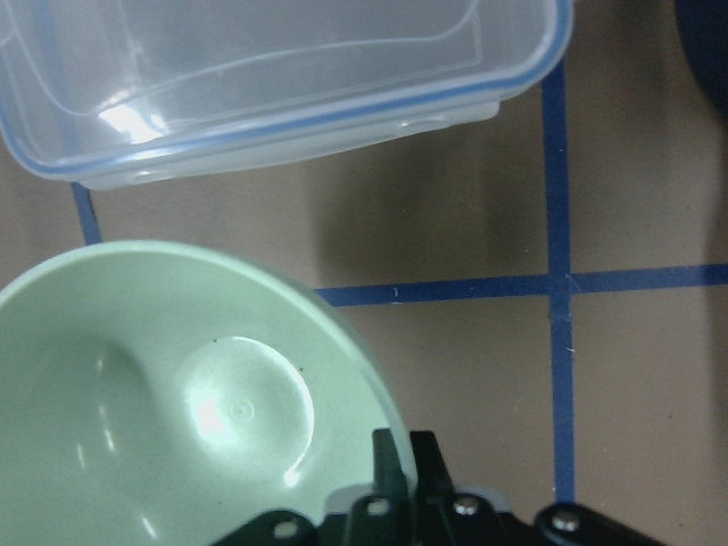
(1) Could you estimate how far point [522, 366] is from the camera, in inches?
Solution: 10.4 in
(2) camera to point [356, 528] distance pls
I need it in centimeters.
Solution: 10.6 cm
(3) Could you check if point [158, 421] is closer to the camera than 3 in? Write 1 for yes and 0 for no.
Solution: 0
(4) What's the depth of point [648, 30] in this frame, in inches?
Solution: 8.7 in
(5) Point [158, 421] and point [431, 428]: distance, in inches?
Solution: 5.6 in
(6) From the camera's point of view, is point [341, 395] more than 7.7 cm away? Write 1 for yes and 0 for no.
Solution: 1
